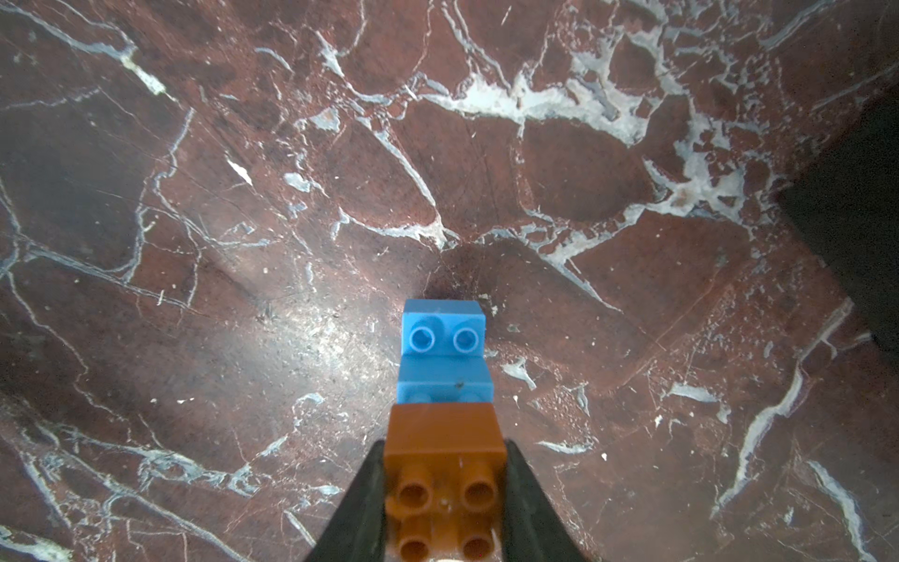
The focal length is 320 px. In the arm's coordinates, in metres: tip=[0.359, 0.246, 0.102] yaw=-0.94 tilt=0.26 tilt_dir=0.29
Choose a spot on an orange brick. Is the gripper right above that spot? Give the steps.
Orange brick: at (445, 447)
Going straight down, the gripper lands at: (444, 456)
Error right in the picture ≈ -0.001 m
Error up in the picture ≈ 0.013 m
Picture right, in the arm's axes = (cos(yaw), sin(yaw)) = (cos(-0.94), sin(-0.94)) = (0.590, -0.808)
Picture up, in the arm's axes = (-sin(yaw), cos(yaw)) = (0.808, 0.590)
Move = error right × picture right + error up × picture up = -0.001 × (0.590, -0.808) + 0.013 × (0.808, 0.590) = (0.010, 0.008) m
Target = tip + move = (0.359, 0.246) + (0.010, 0.008) = (0.369, 0.254) m
Length of the move = √(0.010² + 0.008²) = 0.013 m
Lined up (within 0.02 m)? 0.013 < 0.02, so yes
